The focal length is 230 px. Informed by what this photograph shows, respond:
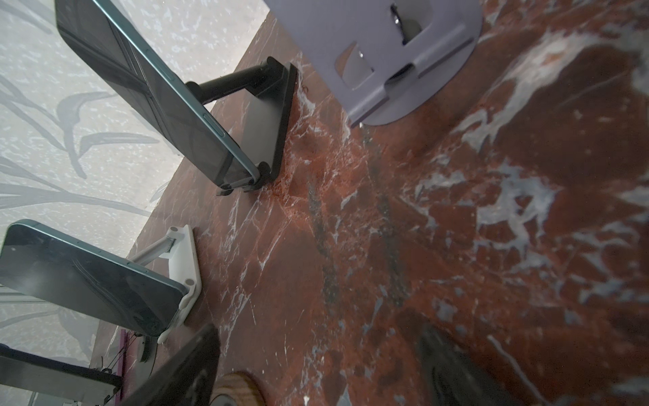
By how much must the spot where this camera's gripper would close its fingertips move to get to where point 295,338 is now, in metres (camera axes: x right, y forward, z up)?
(-0.012, 0.052, -0.030)

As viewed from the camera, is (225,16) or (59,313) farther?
(59,313)

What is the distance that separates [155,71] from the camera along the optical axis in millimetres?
138

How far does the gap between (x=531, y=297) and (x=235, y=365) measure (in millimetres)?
194

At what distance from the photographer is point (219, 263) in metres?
0.240

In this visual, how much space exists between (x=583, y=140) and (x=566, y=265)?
0.041 m

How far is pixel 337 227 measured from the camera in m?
0.145

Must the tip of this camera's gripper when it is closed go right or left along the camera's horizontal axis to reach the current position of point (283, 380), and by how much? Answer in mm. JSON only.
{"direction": "left", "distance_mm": 19}

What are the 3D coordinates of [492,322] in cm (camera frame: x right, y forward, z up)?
(6.6, 8.5, -4.1)

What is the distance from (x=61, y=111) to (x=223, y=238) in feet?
1.243

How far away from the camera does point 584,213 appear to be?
0.249ft

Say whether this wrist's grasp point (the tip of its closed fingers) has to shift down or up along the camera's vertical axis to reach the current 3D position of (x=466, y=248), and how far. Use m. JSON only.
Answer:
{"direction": "up", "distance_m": 0.033}

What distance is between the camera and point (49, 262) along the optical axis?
0.201 metres

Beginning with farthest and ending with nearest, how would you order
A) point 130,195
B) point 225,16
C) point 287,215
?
1. point 130,195
2. point 225,16
3. point 287,215

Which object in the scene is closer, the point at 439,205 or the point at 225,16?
the point at 439,205

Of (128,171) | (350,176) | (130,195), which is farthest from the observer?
(130,195)

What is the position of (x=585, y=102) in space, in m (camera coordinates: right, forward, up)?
(0.097, 0.082, 0.035)

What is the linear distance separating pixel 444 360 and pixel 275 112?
210 millimetres

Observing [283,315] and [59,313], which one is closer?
[283,315]

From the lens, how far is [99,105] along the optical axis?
0.380 meters

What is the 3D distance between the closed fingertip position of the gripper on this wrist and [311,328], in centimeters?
5.0

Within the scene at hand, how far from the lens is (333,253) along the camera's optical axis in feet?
0.468

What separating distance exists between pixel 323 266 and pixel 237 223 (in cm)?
12.4

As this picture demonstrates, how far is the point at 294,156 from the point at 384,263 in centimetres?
11.5

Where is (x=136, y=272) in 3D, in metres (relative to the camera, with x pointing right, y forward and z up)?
(-0.169, 0.215, -0.060)

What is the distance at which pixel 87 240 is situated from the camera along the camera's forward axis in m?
0.575

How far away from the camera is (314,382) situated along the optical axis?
0.425ft
